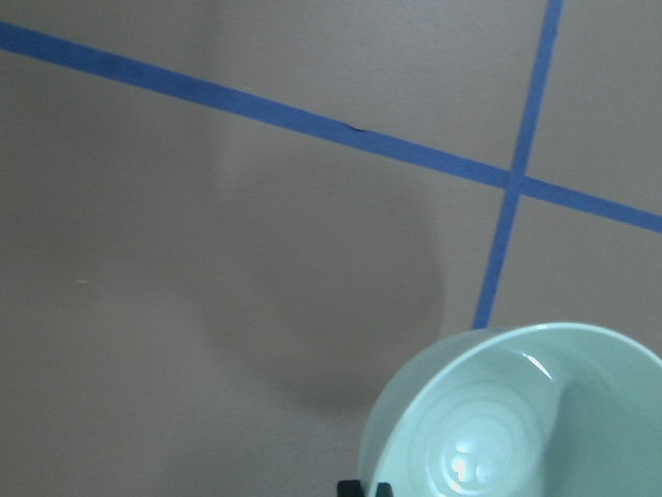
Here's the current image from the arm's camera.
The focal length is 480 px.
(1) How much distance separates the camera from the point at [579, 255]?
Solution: Approx. 27.8 cm
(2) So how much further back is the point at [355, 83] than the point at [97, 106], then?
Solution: Approx. 3.2 cm
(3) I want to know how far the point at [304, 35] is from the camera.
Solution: Approx. 21.5 cm
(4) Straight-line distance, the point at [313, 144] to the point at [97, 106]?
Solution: Approx. 9.2 cm
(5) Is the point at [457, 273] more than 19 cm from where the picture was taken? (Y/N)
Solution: Y
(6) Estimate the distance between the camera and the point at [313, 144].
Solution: Approx. 22.3 cm
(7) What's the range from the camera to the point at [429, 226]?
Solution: Approx. 24.7 cm
